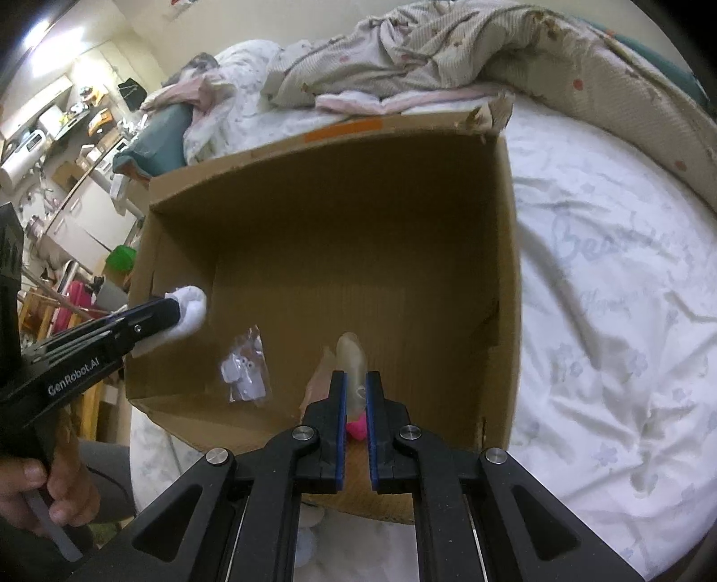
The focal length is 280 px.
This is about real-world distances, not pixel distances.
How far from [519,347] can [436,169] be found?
0.349 ft

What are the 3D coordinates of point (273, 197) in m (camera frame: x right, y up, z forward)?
(-0.062, 0.084, 0.188)

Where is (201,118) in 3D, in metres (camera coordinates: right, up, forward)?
(-0.372, 0.463, 0.466)

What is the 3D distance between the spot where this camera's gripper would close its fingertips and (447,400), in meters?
0.087

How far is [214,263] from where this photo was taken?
279 millimetres

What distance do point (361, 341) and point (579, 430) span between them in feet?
0.626

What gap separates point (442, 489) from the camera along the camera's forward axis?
0.054 metres

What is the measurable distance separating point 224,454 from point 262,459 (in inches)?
0.46

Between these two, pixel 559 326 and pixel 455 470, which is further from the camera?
pixel 559 326

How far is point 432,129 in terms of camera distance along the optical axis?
4.23 inches

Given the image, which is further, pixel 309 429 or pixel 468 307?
pixel 468 307

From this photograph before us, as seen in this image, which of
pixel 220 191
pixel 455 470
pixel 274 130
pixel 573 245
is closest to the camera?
pixel 455 470

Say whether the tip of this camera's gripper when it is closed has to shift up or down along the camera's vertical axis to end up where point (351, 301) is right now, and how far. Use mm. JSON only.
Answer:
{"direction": "up", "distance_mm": 43}

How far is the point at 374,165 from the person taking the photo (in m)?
0.143

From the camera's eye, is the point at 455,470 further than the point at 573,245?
No

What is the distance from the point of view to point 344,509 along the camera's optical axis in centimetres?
10.3

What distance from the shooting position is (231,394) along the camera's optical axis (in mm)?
242

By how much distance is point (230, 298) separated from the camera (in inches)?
10.55

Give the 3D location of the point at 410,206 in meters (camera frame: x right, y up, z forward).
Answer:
(0.039, 0.075, 0.188)

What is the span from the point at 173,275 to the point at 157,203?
75mm

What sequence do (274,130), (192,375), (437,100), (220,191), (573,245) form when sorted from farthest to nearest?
(274,130) → (437,100) → (192,375) → (573,245) → (220,191)

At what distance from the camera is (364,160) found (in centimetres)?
13.9

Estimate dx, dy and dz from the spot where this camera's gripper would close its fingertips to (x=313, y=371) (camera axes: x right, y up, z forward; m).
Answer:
(-0.037, -0.014, 0.092)

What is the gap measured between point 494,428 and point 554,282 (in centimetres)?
16.9

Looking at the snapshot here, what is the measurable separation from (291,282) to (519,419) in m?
0.221

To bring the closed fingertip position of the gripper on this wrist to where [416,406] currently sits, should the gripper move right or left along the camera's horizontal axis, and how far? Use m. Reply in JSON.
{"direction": "right", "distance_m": 0.042}

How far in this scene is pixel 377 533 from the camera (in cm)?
15.7
